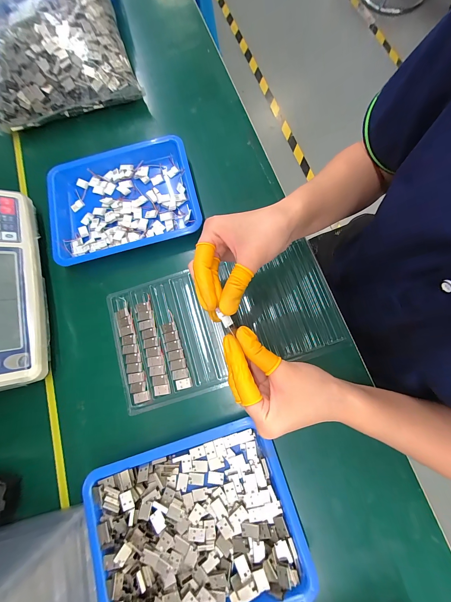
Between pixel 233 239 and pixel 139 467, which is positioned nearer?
pixel 233 239

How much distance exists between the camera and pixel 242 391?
206mm

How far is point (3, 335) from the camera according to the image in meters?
0.297

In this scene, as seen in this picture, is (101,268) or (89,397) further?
(101,268)

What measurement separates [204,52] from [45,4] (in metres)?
0.247

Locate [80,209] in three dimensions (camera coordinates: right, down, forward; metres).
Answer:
(-0.227, -0.144, 0.384)

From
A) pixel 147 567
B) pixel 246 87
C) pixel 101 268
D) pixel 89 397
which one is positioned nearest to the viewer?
pixel 147 567

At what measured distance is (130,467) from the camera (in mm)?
274

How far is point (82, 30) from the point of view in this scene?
1.218 feet

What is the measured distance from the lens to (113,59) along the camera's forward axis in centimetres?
38.5

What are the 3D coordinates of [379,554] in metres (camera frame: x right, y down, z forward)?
(0.164, 0.269, 0.262)

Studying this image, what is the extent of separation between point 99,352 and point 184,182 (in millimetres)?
272

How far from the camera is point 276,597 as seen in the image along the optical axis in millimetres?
240

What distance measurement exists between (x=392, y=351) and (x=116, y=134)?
1.864 feet

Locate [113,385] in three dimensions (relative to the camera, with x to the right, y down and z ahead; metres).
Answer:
(-0.147, 0.111, 0.322)

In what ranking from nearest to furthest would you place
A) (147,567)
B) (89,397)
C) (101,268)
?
(147,567) < (89,397) < (101,268)

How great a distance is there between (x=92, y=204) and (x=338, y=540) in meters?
0.540

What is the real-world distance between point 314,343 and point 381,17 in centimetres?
228.8

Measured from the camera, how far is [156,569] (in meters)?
0.252

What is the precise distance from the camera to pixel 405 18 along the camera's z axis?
1.489 meters

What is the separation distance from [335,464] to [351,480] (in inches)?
0.88

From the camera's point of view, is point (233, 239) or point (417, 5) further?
point (417, 5)

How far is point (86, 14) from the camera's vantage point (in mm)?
377
